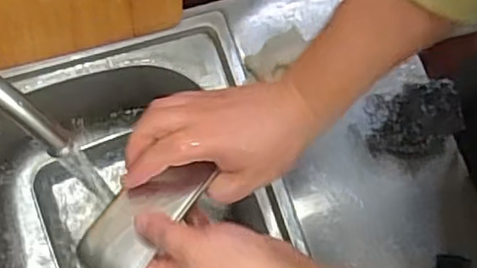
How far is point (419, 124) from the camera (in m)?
0.636
